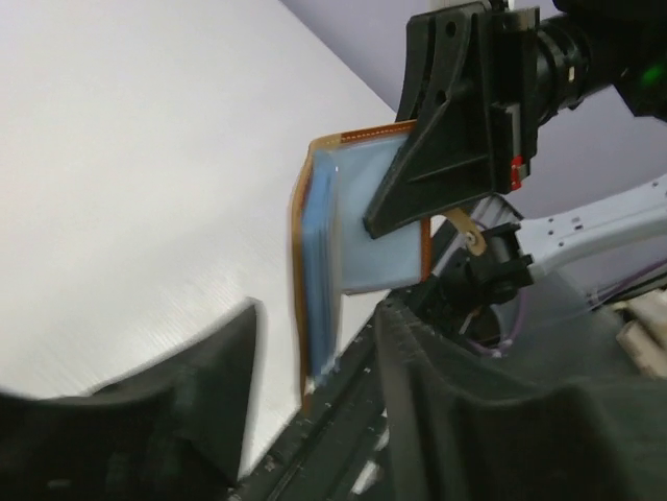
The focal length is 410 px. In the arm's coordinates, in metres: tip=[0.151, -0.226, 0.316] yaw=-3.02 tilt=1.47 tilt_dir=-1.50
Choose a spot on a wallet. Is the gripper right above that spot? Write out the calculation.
Wallet: pixel (331, 204)
Where the gripper would land: (303, 321)
Gap right in the picture ≈ 0.004 m
Gap up in the picture ≈ 0.050 m
Picture right, in the arm's axes = (cos(yaw), sin(yaw)) = (cos(-3.02), sin(-3.02)) = (-0.993, -0.121)
Picture up, in the arm's axes = (-sin(yaw), cos(yaw)) = (0.121, -0.993)
Move = gap right · picture right + gap up · picture up = 0.004 · (-0.993, -0.121) + 0.050 · (0.121, -0.993) = (0.002, -0.050) m
New position = tip + move = (0.151, -0.226) + (0.002, -0.050) = (0.153, -0.276) m
Length of the move = √(0.002² + (-0.050)²) = 0.050 m
Lined up (within 0.02 m)? 0.050 ≥ 0.02, so no
